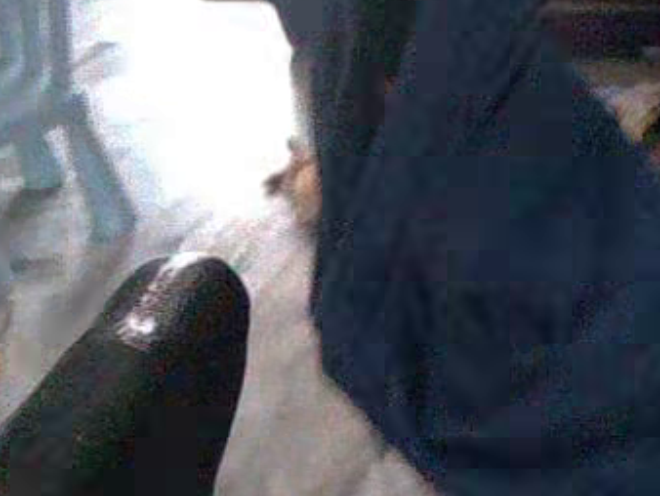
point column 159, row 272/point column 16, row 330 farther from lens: Point column 16, row 330
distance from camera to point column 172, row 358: 8.1cm
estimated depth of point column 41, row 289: 132.4cm
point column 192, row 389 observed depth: 8.5cm
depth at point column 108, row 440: 7.1cm
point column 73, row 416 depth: 7.2cm
